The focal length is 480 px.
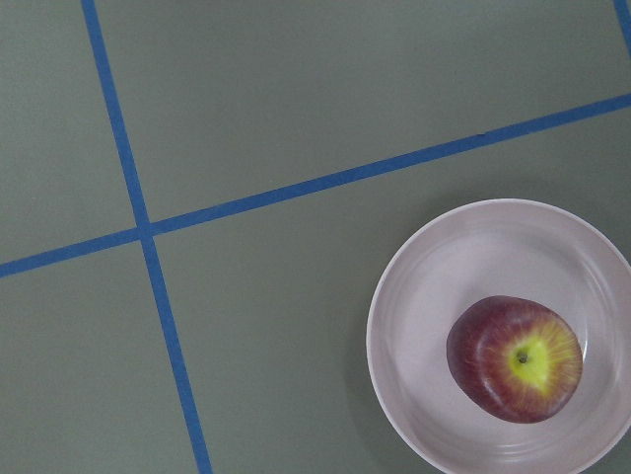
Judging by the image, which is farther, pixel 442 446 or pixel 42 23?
pixel 42 23

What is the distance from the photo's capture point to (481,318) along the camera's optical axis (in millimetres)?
303

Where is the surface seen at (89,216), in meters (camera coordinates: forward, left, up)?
(0.361, 0.201, 0.015)

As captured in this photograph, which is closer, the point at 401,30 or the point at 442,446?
the point at 442,446

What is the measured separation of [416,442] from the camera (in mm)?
330

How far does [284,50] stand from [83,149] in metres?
0.171

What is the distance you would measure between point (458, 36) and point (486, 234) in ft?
0.510

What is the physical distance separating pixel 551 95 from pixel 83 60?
14.23 inches

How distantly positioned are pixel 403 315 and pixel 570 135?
18.6cm

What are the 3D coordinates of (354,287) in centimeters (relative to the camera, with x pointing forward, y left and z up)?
(35.7, 0.2, -3.8)

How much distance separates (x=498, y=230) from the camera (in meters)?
0.350

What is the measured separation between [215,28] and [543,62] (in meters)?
0.255

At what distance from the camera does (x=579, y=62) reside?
369 mm

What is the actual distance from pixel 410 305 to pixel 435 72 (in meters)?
0.178

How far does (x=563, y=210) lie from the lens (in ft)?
1.105

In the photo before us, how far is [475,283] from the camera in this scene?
352 millimetres

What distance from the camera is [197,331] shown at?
35.5cm

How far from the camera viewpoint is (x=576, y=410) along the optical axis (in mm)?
343

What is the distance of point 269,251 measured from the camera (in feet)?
1.178

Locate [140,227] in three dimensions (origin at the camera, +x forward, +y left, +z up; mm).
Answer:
(360, 162, 7)
